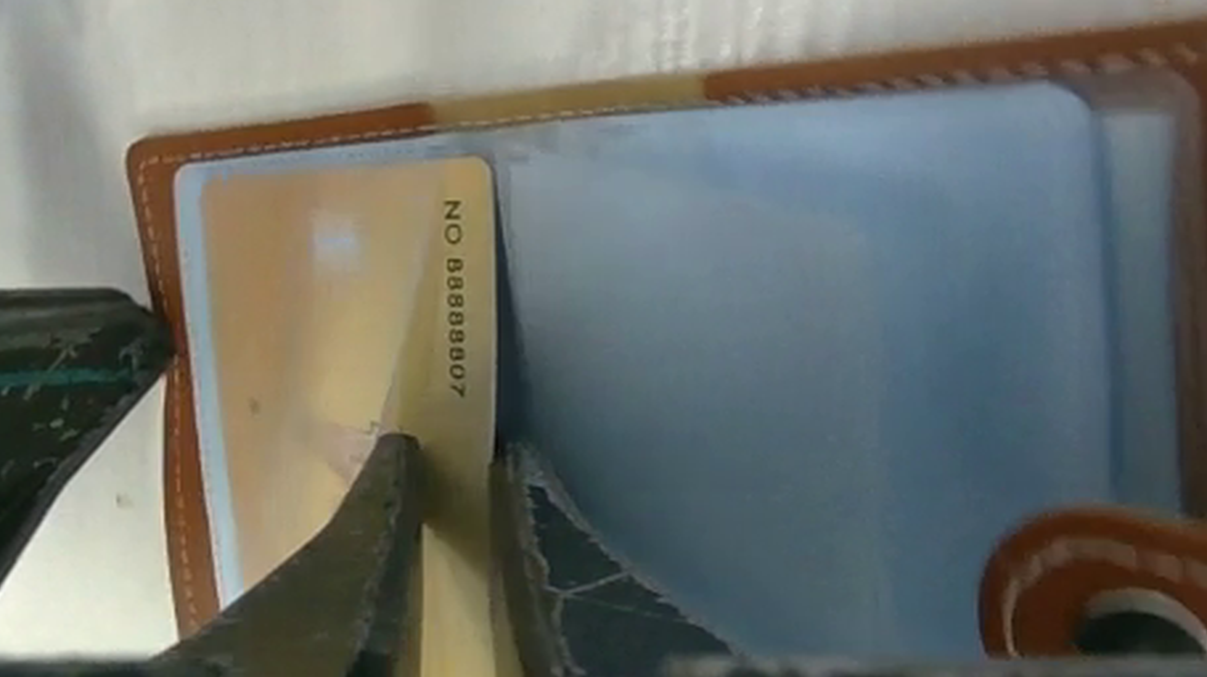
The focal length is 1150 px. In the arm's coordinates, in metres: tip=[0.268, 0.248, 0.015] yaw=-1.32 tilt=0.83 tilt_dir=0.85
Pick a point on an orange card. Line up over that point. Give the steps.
Orange card: pixel (321, 353)
Where the gripper would land: (458, 455)
Gap right in the image ≈ -0.024 m
Gap up in the image ≈ 0.010 m
Image right, in the arm's axes = (cos(yaw), sin(yaw)) = (cos(-1.32), sin(-1.32)) = (0.248, -0.969)
Image up, in the arm's axes = (-sin(yaw), cos(yaw)) = (0.969, 0.248)
Move = gap right × image right + gap up × image up = -0.024 × (0.248, -0.969) + 0.010 × (0.969, 0.248) = (0.004, 0.026) m
Goal = tip + move = (0.268, 0.248) + (0.004, 0.026) = (0.272, 0.274) m
Length of the move = √(0.004² + 0.026²) = 0.026 m
Lined up before moving (within 0.02 m)? 0.026 ≥ 0.02, so no
